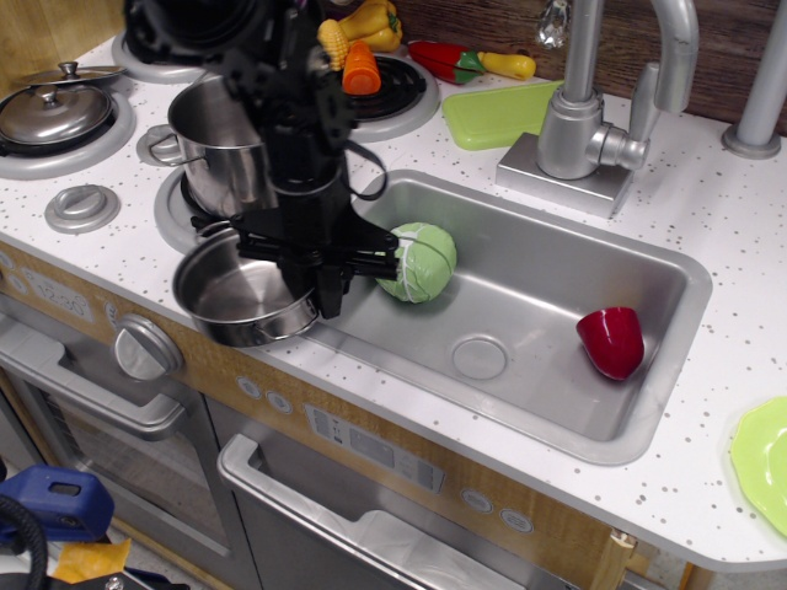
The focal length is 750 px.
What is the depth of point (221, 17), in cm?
26.9
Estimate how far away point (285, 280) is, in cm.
45.7
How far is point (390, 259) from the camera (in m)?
0.44
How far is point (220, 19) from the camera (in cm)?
26.9
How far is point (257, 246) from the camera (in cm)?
45.6
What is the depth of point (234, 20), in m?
0.27
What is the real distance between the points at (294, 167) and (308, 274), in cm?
9.4
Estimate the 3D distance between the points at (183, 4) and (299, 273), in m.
0.20
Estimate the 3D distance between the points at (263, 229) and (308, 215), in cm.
3.9
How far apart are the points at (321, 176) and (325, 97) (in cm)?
5.0
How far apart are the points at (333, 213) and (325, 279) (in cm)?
4.4
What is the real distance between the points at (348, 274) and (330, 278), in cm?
1.4
